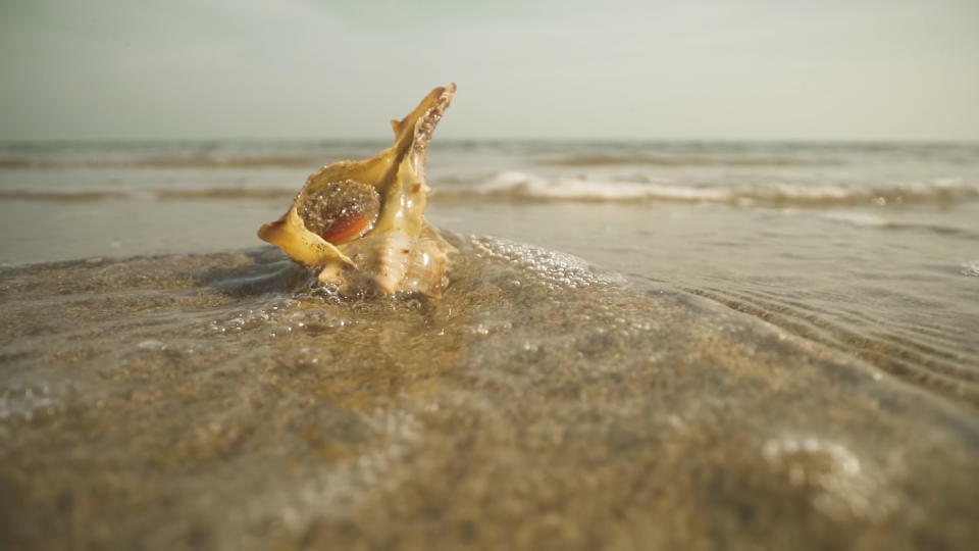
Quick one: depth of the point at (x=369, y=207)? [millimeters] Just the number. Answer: 238
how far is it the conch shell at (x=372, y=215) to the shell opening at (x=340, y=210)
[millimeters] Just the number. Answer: 12
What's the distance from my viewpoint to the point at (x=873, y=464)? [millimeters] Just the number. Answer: 118
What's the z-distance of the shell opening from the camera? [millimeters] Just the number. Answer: 238
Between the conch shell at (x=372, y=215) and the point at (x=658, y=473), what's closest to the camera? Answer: point at (x=658, y=473)
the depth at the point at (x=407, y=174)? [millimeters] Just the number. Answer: 236
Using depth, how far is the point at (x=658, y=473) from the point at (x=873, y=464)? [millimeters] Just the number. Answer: 37
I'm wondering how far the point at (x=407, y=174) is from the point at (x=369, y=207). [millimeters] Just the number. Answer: 17
